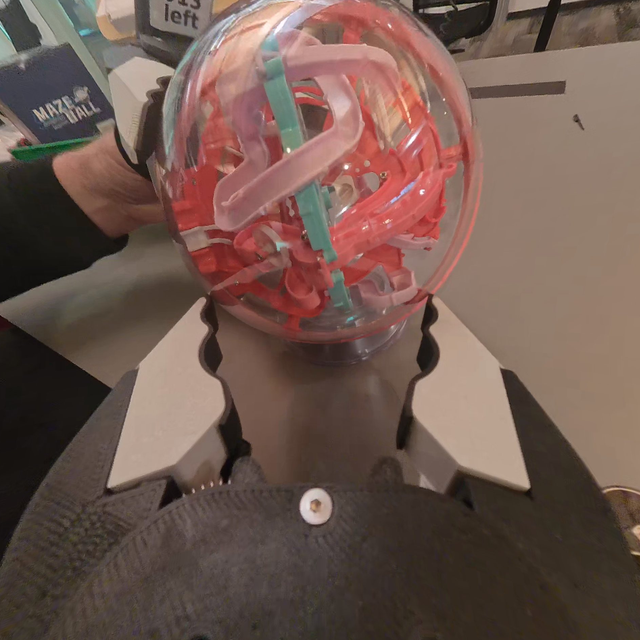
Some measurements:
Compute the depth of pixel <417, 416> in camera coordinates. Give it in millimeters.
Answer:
70
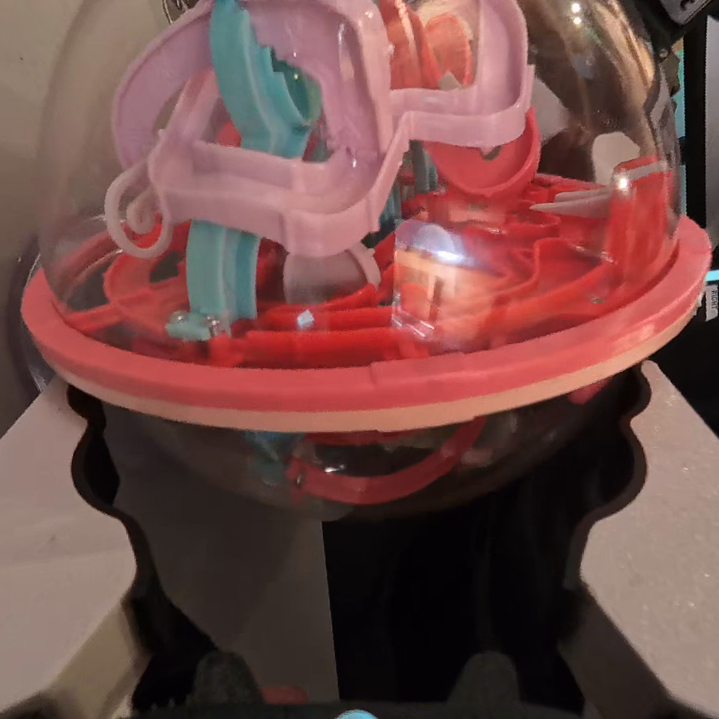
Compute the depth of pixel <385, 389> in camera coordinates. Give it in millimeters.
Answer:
76
